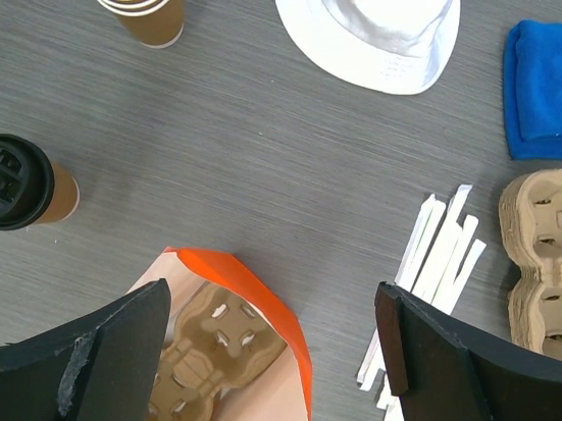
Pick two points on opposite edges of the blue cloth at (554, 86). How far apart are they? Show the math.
True size ≈ 15.1 cm
Opposite edges: (554, 24), (554, 158)
Apparent size = 158 - 24 = 134 px
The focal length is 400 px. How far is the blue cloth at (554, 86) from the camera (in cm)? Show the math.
Distance = focal length * true size / apparent size = 400 * 15.1 / 134 = 45.1 cm
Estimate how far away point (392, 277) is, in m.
0.474
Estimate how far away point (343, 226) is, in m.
0.472
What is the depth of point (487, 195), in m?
0.481
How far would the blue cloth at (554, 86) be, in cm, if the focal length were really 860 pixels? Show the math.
Distance = focal length * true size / apparent size = 860 * 15.1 / 134 = 96.9 cm
